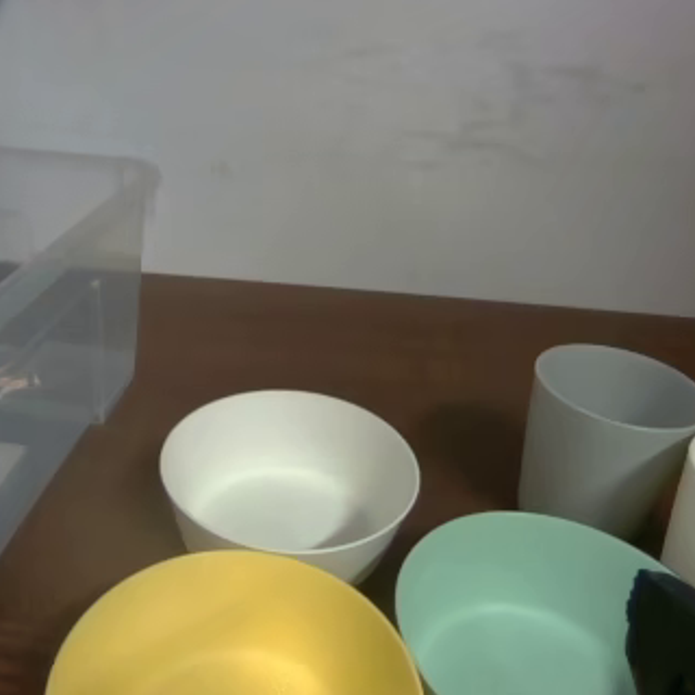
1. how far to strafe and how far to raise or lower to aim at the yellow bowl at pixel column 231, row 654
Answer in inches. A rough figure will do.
0 left, then 6 down
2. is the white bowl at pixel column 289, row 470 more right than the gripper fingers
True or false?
true
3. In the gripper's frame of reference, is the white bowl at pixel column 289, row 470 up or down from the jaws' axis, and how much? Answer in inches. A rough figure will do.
6 down
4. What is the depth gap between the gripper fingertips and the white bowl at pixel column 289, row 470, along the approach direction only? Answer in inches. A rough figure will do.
10
